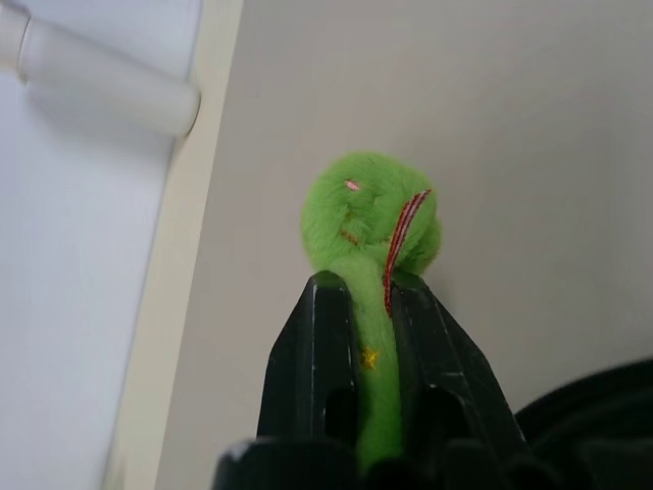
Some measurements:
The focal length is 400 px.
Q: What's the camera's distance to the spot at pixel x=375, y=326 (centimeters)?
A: 7.3
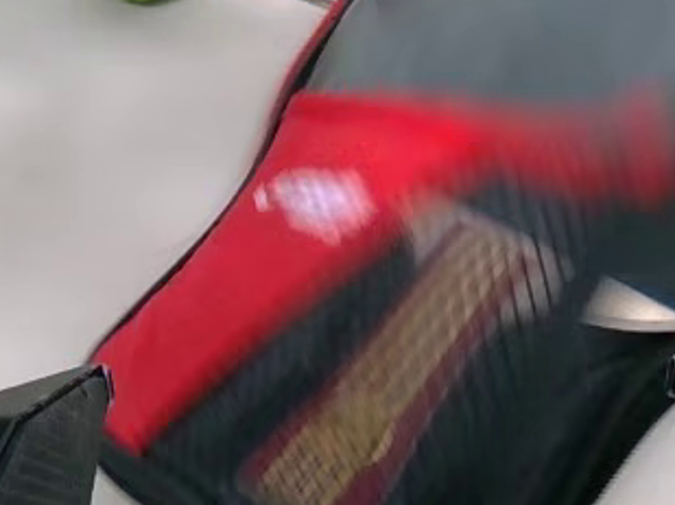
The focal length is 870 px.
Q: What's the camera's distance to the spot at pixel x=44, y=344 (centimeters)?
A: 23.7
